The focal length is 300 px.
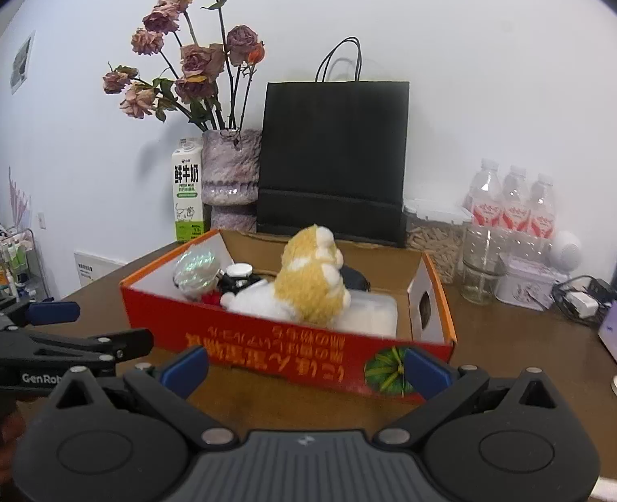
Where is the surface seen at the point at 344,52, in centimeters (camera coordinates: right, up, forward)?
(7.2, 41.0, 51.7)

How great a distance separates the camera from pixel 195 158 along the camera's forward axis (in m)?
0.593

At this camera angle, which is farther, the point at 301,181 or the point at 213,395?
the point at 301,181

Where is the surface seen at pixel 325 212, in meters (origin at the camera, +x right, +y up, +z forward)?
(0.029, 0.066, 0.518)

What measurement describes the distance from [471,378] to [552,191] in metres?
0.574

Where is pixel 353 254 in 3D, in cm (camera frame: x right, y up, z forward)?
(6.7, -0.4, 44.5)

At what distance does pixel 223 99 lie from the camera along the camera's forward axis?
55.8 centimetres

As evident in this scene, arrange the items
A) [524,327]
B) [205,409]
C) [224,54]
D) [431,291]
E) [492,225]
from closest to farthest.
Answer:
[205,409], [431,291], [524,327], [224,54], [492,225]

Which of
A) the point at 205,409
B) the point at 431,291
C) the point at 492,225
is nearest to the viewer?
the point at 205,409

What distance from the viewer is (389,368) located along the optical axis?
8.91 inches

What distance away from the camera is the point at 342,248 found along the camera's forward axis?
1.463ft

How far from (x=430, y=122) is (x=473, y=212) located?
0.191 meters

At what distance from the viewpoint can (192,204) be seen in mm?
624

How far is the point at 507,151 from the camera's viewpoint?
47.2cm

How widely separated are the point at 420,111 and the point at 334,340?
0.486m

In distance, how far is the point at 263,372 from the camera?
0.262m

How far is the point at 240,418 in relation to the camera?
21.6 centimetres

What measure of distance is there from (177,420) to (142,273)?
30.3cm

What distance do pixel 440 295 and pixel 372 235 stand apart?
0.746ft

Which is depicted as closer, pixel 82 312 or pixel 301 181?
pixel 82 312

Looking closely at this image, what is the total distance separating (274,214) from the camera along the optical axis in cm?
54.5

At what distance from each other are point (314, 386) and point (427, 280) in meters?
0.197

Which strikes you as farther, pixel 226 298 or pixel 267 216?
pixel 267 216
